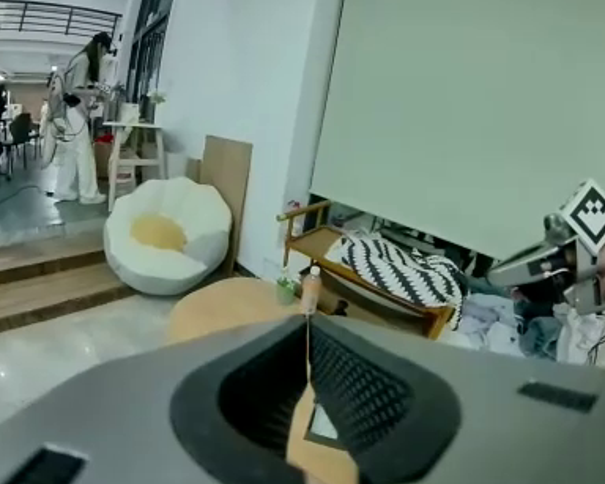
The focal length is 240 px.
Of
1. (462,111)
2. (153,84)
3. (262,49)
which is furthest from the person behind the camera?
(153,84)

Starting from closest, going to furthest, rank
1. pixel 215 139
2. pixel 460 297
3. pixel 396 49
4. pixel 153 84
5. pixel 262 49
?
1. pixel 460 297
2. pixel 396 49
3. pixel 262 49
4. pixel 215 139
5. pixel 153 84

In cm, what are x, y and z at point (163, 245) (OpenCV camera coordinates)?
(-91.5, 4.2, 146.5)

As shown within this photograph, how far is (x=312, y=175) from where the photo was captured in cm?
147.1

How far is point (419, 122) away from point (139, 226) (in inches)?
71.66

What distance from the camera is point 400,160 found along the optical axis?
1.103 m

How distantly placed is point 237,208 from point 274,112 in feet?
2.368

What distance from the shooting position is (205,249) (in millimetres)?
1496

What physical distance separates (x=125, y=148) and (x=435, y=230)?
249.8 centimetres

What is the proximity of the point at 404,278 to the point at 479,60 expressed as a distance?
102.5cm

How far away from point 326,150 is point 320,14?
0.803m

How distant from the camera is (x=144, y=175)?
2.116 meters

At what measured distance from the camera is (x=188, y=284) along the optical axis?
54.69 inches

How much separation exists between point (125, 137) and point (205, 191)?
97.0cm

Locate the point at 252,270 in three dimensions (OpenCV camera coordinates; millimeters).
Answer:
(-361, 211, 1745)

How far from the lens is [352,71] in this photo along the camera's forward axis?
111.4 cm

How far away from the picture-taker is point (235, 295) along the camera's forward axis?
97.7cm

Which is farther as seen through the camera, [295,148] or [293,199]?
[293,199]

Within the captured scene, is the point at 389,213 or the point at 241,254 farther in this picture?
the point at 241,254

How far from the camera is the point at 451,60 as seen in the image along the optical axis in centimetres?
79.7

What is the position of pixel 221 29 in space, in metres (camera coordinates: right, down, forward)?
(-0.685, -1.686, 1.417)

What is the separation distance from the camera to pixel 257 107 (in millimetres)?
1358

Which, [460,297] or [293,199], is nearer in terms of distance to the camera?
[460,297]
